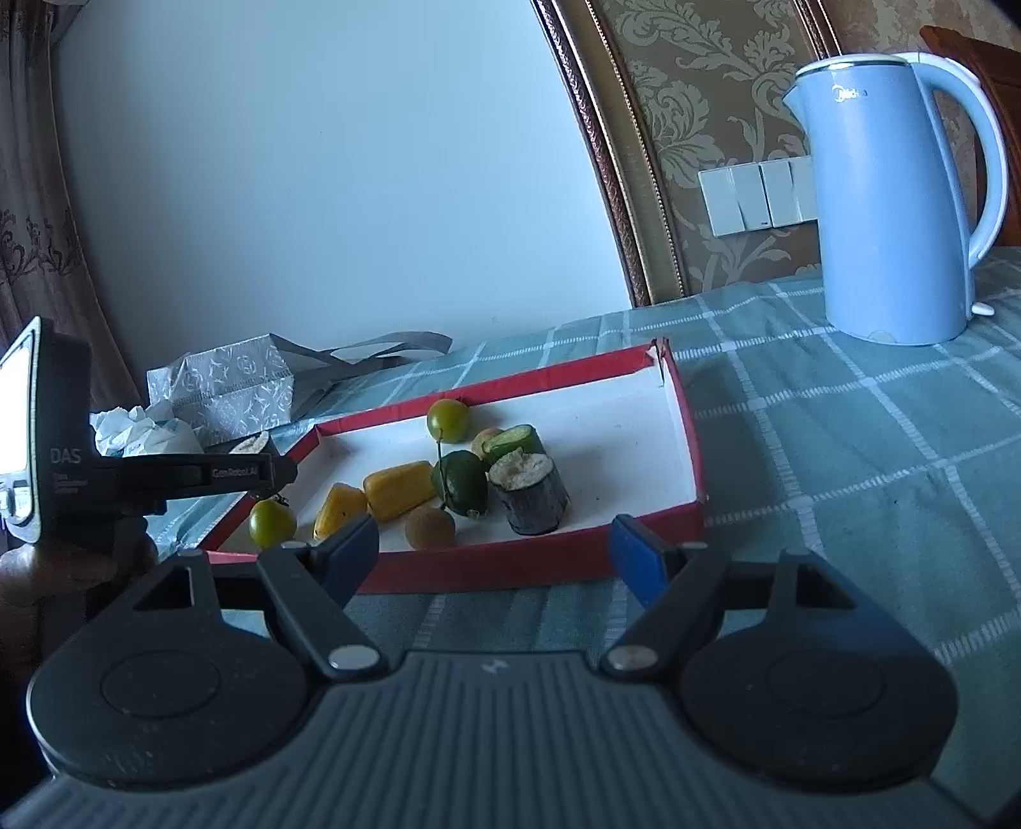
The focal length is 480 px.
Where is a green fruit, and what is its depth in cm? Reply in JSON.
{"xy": [466, 484], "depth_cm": 26.7}
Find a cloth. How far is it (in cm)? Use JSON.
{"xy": [880, 458], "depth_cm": 18.7}
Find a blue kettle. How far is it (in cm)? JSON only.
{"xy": [870, 197], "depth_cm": 24.8}
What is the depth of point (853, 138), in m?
0.236
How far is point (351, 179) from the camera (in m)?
0.706
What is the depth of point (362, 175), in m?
0.699
